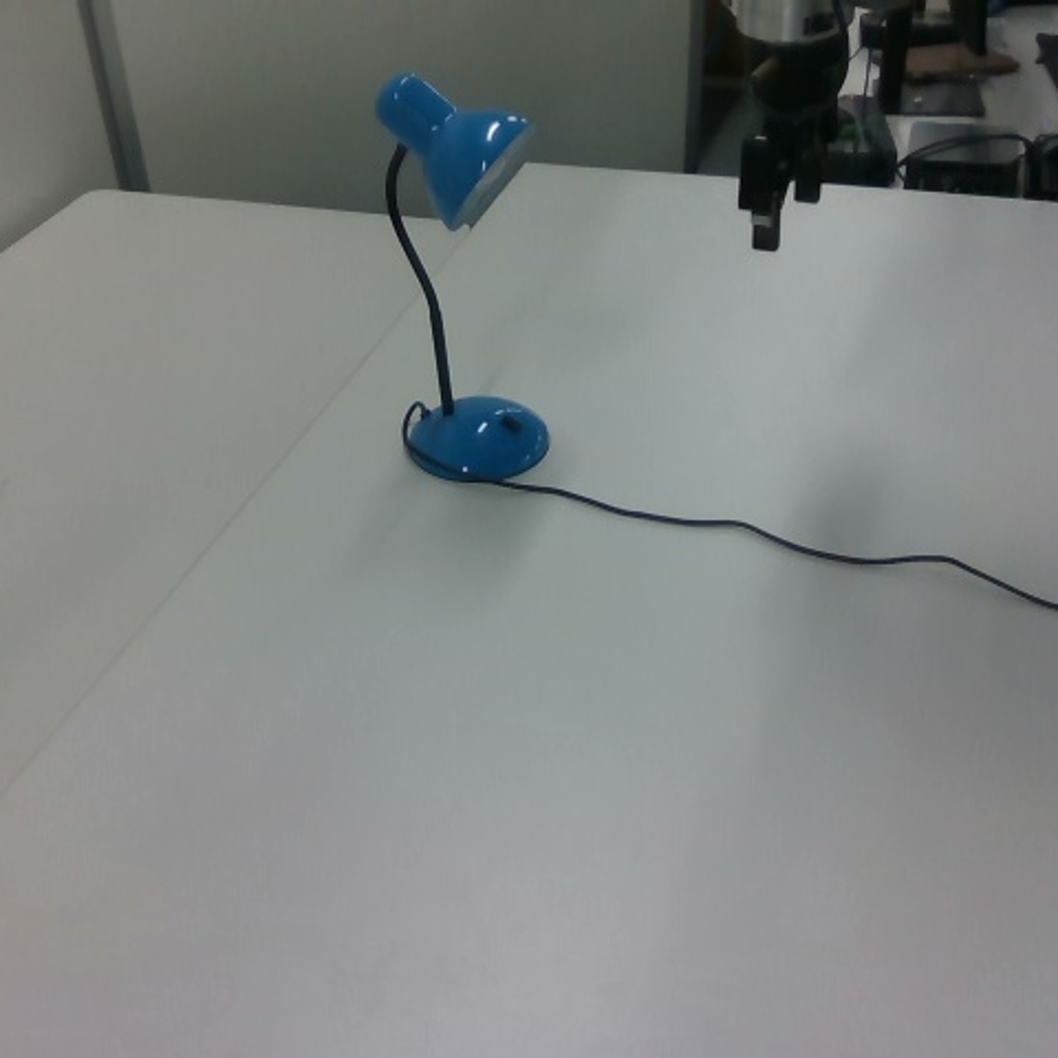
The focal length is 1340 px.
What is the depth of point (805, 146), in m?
1.07
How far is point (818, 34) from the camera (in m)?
1.00
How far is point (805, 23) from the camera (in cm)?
99.2
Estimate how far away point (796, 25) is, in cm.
99.4
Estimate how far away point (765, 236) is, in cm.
109.4
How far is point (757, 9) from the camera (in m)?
1.00
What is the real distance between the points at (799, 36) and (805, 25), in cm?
0.9
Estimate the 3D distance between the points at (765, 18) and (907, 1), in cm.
14.2
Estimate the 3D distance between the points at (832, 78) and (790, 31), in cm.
5.8
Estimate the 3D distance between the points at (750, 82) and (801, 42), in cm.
5.2
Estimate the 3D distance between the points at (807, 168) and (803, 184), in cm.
1.5
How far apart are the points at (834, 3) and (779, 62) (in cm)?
6.2
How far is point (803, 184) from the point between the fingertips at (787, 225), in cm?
4.7
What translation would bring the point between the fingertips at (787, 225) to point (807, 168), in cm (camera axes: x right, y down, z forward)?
1.9, -5.1, 0.7
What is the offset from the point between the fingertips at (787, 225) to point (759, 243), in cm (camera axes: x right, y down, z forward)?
-3.4, 2.3, -4.0
